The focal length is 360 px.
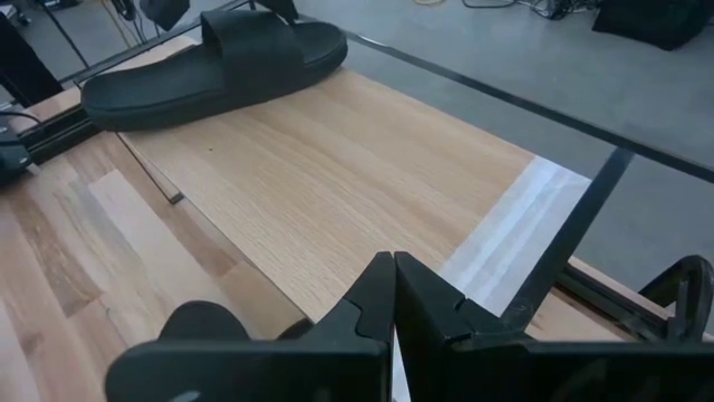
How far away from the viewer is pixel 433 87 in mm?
2036

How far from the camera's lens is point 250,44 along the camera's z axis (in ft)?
1.010

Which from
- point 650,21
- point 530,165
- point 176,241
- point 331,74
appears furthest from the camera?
point 650,21

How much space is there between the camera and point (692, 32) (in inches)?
78.11

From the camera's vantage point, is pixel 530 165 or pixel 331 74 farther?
pixel 331 74

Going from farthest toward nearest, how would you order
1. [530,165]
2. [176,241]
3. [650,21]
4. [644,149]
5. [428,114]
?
[650,21] > [644,149] > [176,241] > [428,114] > [530,165]

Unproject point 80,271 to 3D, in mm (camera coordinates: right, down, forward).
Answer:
(-321, 79, 416)

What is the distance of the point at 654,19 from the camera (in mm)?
2027

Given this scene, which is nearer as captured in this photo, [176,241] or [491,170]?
[491,170]

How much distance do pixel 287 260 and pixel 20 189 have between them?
52.2 centimetres

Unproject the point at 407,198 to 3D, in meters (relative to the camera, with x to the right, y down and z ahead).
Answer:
(0.034, -0.004, 0.252)

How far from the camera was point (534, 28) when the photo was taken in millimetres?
2340

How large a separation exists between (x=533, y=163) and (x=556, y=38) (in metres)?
2.472

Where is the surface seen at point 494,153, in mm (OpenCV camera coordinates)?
(102, -37, 272)

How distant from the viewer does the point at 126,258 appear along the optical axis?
1.388 feet

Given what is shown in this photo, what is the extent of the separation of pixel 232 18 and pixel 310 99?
0.320ft

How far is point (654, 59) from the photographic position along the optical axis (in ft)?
6.586

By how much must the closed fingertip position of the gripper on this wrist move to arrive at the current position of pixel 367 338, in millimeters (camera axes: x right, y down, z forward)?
(-9, 3, -51)

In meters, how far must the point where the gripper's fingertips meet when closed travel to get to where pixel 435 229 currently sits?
0.131

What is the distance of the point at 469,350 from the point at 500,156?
241 mm

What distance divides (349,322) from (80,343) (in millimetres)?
425

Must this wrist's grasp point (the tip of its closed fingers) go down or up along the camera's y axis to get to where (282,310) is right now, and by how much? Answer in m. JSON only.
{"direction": "down", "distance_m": 0.090}

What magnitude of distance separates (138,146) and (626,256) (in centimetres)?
153.5

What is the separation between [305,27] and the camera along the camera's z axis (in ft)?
1.203

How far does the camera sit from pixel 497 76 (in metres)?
2.047

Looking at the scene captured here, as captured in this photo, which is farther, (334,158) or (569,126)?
(569,126)

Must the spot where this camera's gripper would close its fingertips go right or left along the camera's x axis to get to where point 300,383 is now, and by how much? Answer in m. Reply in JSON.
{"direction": "left", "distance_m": 0.016}
